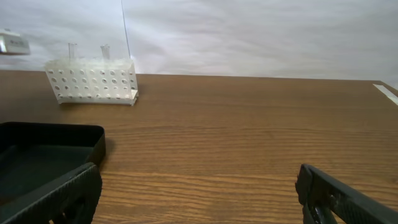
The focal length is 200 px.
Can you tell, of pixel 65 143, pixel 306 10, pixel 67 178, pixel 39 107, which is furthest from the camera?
pixel 306 10

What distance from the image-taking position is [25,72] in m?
0.603

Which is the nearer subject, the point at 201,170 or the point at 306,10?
the point at 201,170

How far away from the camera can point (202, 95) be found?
1.684 ft

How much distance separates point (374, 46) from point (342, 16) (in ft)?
0.462

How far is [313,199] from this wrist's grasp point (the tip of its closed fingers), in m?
0.048

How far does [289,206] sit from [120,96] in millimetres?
388

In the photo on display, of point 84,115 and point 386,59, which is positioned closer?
point 84,115

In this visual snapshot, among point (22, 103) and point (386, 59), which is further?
point (386, 59)

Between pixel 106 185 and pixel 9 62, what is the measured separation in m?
0.763

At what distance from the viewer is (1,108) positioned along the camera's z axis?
0.442 metres

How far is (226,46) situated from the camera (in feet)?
1.891

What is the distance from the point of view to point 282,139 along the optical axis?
0.380 m

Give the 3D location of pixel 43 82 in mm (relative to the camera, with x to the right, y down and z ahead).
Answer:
(-424, -85, 549)

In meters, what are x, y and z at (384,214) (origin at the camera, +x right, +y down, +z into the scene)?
(0.051, 0.028, 0.056)

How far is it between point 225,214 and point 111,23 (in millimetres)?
548

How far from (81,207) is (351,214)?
0.098 m

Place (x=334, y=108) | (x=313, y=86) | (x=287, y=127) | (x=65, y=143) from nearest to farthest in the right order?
(x=65, y=143)
(x=287, y=127)
(x=334, y=108)
(x=313, y=86)

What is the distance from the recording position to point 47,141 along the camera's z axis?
337 mm

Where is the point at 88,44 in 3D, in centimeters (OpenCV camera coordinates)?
(-31.6, -19.9, 57.7)

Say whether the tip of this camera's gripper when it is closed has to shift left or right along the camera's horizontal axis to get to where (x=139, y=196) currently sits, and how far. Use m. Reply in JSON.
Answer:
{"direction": "left", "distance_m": 0.081}

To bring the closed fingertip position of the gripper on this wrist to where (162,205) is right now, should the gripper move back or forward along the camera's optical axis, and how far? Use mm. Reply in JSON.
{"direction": "forward", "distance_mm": 165}

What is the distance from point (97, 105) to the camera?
46.4 centimetres

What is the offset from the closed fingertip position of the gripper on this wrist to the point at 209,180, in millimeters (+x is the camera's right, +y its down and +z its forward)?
(15, 68, 200)

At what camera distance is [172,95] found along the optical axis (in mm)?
513

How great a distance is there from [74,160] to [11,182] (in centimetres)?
7.8

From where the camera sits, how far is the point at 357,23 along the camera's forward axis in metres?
0.532
